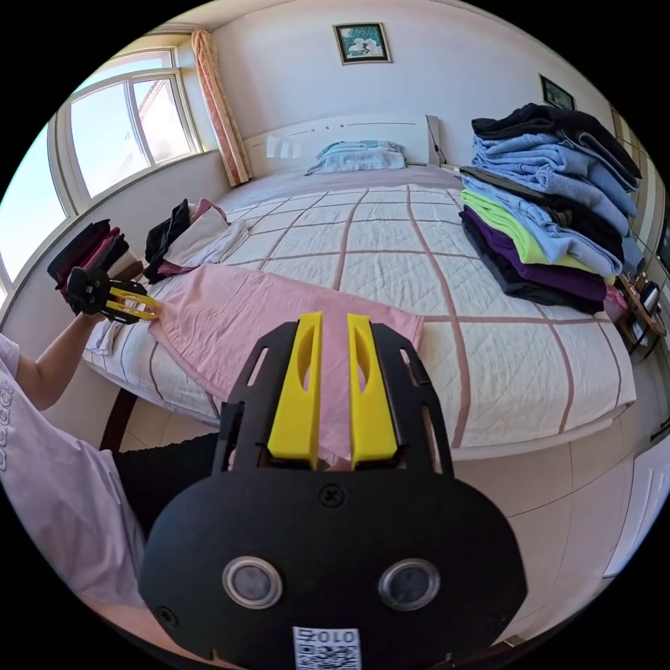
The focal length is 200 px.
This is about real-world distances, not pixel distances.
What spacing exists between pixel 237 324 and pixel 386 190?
0.82 meters

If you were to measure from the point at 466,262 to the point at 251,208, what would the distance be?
0.96 meters

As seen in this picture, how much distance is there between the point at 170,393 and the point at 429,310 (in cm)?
48.2

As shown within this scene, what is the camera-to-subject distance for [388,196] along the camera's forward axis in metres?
0.66

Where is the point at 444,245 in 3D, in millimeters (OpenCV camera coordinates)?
(238, -199, 387)

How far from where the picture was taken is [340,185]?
89.9 cm

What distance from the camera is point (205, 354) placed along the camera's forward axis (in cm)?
27.9

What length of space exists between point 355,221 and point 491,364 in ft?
1.60

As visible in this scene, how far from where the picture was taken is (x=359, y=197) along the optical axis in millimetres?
678

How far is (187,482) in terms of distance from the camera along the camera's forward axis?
0.20 metres

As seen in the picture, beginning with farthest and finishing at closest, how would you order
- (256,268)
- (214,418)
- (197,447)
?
1. (256,268)
2. (214,418)
3. (197,447)

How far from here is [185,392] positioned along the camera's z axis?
298mm

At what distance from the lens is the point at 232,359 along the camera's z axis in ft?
0.89

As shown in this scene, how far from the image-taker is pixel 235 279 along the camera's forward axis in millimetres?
353

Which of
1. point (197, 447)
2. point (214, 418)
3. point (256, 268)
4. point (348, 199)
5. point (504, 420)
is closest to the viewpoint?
point (504, 420)

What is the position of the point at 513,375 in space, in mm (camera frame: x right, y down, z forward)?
(220, 47, 190)

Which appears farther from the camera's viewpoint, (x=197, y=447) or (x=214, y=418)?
(x=214, y=418)

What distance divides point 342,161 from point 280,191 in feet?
2.21

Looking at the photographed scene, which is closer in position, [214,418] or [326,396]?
[326,396]

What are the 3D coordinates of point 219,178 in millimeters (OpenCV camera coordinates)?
(-1085, -1477, 1409)

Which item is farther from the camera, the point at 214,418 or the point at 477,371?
the point at 214,418

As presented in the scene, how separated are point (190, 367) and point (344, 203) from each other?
697 mm

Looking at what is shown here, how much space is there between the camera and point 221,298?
0.34 metres
